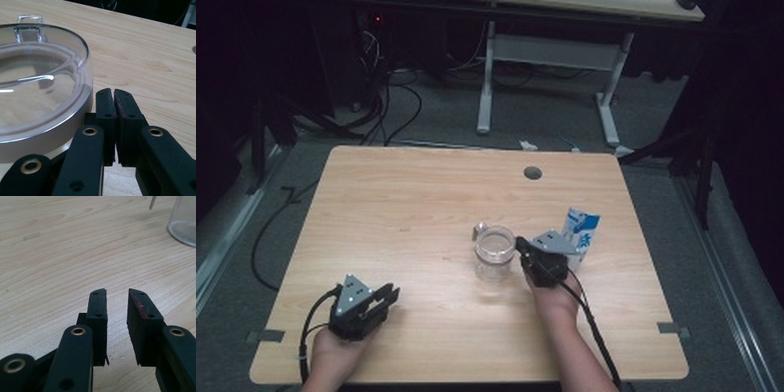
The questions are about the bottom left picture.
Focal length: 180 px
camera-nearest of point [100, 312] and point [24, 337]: point [100, 312]
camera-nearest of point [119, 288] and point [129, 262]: point [119, 288]
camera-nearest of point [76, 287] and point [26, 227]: point [76, 287]
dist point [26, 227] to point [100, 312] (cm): 21.1
